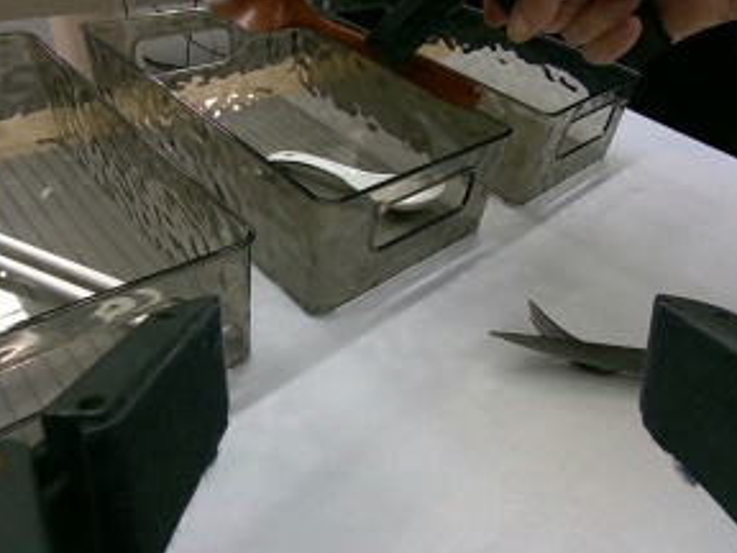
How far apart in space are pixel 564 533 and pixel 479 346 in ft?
0.346

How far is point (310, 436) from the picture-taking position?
0.251 meters

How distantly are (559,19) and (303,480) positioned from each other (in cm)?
25.4

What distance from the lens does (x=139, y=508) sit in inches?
2.72

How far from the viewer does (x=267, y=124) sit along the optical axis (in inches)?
18.16

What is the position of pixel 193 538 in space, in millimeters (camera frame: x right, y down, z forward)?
(-67, 100, 211)

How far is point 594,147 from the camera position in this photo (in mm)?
460

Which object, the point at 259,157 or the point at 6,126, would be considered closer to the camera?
the point at 259,157

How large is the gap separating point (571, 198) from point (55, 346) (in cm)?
37.3

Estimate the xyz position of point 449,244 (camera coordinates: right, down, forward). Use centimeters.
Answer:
(5.3, -2.1, 36.5)

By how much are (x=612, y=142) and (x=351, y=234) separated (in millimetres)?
364

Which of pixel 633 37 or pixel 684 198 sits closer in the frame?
pixel 633 37

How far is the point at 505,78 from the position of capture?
1.772 ft

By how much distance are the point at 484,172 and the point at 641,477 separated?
0.191 metres

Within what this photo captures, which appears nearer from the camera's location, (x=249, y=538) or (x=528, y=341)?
(x=249, y=538)

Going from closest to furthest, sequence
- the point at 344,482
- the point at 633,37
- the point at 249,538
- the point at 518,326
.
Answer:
the point at 249,538 < the point at 344,482 < the point at 633,37 < the point at 518,326

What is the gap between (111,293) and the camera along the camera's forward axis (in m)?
0.196

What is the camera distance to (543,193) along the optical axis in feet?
1.437

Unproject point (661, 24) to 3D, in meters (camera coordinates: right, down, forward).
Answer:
(0.148, -0.127, 0.274)

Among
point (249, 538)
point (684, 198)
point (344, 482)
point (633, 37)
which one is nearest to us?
point (249, 538)

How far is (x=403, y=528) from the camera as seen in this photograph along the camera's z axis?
0.732 feet

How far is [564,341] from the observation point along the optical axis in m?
0.290

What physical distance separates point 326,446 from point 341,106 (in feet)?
0.960
